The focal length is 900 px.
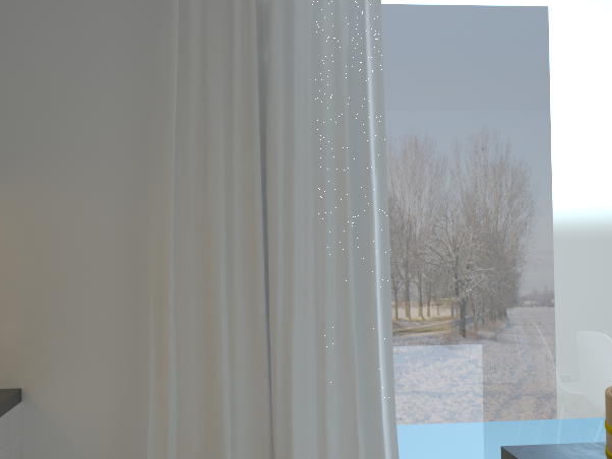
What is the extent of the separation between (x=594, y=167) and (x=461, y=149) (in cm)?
47

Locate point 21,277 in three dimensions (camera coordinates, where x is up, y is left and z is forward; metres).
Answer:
(-0.15, 0.88, 2.80)

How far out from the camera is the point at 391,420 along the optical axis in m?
2.85

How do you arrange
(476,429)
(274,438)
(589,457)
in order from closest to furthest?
(589,457) → (274,438) → (476,429)

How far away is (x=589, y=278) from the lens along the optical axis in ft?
10.0

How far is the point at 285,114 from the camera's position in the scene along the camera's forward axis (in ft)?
9.20

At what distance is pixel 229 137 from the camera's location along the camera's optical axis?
2.80 m

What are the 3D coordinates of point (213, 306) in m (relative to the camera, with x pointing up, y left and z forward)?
(-0.23, 0.28, 2.75)

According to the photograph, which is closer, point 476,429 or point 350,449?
point 350,449

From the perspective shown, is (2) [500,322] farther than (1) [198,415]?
Yes

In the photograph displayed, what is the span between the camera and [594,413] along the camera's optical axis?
9.98 feet

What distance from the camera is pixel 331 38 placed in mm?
2822

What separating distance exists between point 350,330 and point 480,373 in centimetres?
54

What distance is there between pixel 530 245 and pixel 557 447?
1.27m

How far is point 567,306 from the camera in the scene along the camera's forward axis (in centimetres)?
304

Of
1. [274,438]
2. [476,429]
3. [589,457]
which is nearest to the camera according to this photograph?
[589,457]

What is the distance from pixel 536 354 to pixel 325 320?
78 cm

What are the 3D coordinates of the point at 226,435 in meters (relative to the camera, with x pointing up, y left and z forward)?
(-0.62, 0.24, 2.72)

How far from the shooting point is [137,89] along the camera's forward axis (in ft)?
9.33

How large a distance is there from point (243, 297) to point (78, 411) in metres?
0.62

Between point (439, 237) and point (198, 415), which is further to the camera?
point (439, 237)

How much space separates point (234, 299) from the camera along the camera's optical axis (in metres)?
2.77

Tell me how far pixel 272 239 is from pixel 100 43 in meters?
0.82
